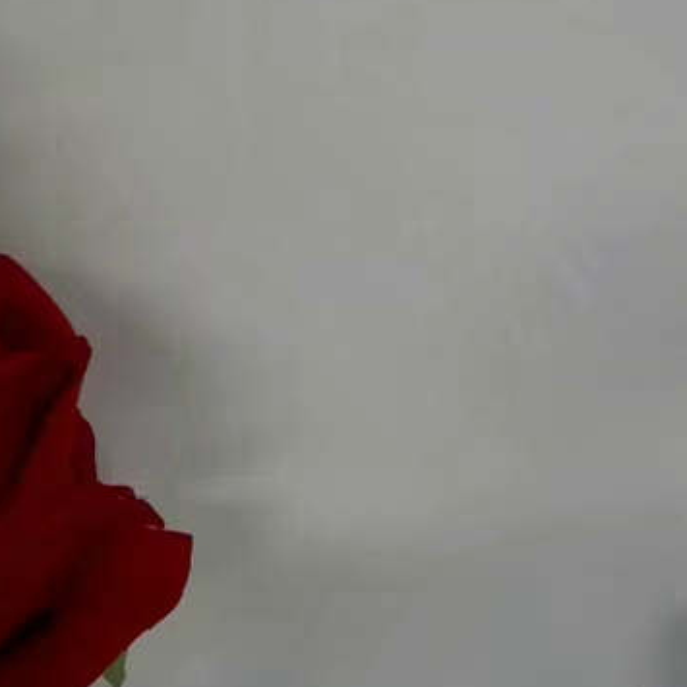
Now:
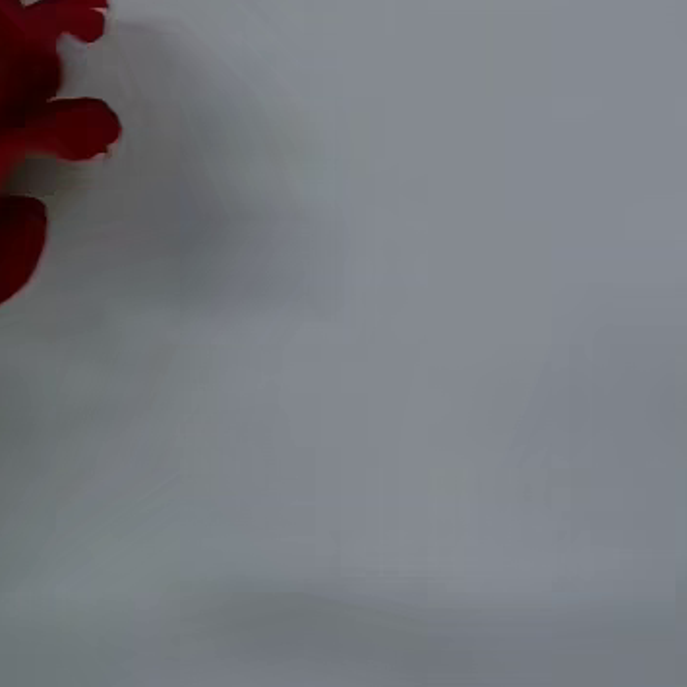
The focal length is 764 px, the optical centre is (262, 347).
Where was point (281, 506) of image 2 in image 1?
[157, 404]
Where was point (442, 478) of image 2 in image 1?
[317, 325]
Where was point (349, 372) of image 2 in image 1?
[183, 234]
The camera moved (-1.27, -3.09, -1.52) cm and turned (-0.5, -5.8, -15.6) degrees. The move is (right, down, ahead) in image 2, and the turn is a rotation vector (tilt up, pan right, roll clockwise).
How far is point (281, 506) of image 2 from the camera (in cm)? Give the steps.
Match in image 1: (157, 404)
Lens distortion: small
Corrected for the turn = (157, 404) rotated by (0.5, 5.8, 15.6) degrees = (224, 377)
Parallax in y = 377 - 506 = -129 px
Pixels from centre = 377 - 347 = 30 px
Depth = (focal length × move down - pixels from centre × move ahead) / parallax = (764 × (-3.09) - 30 × (-1.52)) / (-129) = (-2360.76 - (-45.6)) / (-129) = -2315.16 / (-129) = 17.9 cm
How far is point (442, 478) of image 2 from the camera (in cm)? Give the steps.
Match in image 1: (317, 325)
Lens distortion: small
Corrected for the turn = (317, 325) rotated by (0.5, 5.8, 15.6) degrees = (400, 344)
Parallax in y = 344 - 478 = -134 px
Pixels from centre = 344 - 347 = -3 px
Depth = (focal length × move down - pixels from centre × move ahead) / parallax = (764 × (-3.09) - (-3) × (-1.52)) / (-134) = (-2360.76 - 4.56) / (-134) = -2365.32 / (-134) = 17.7 cm
